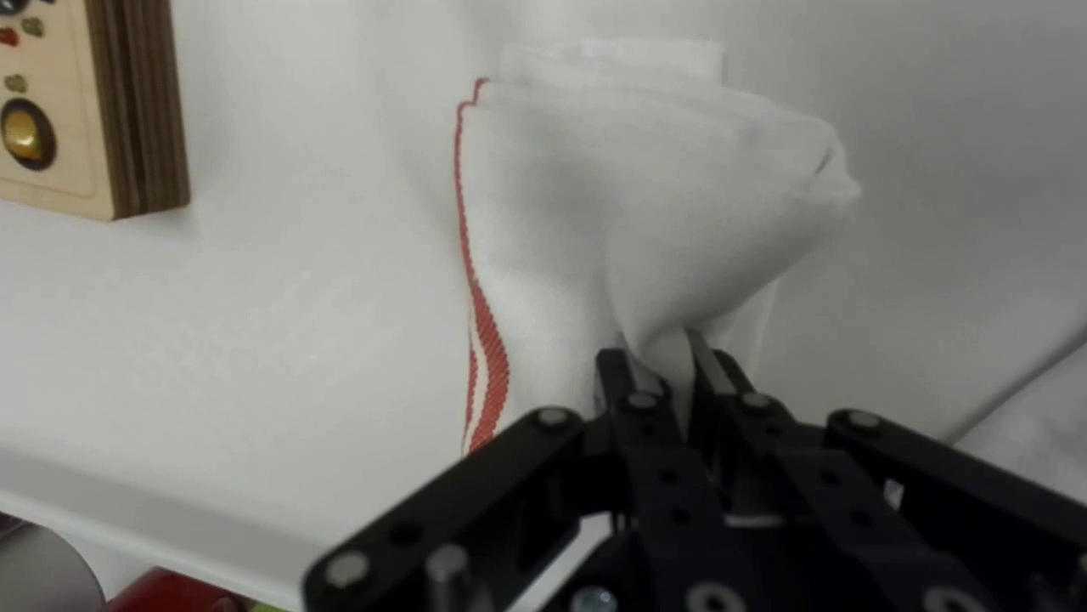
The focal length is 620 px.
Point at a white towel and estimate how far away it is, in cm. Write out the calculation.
Position in the image: (655, 188)
Opposite edges: (463, 247), (826, 232)
Apparent size = √((826 - 463)² + (247 - 232)²) = 363 px
Real size ≈ 9.2 cm
Depth = focal length · real size / apparent size = 620 · 9.2 / 363 = 15.7 cm
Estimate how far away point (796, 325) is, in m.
0.181
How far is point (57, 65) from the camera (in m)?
0.194
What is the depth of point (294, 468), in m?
0.263
